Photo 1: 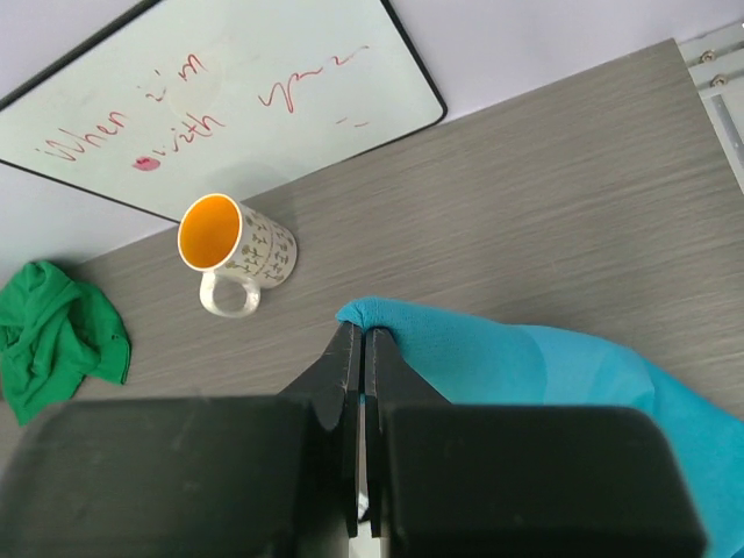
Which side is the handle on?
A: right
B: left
B
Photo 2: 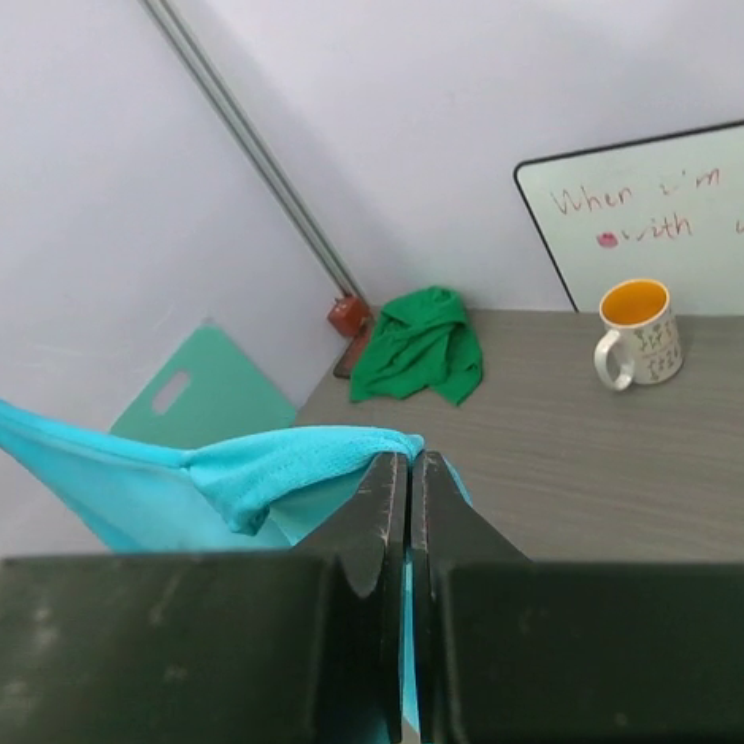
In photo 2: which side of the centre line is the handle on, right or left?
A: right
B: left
A
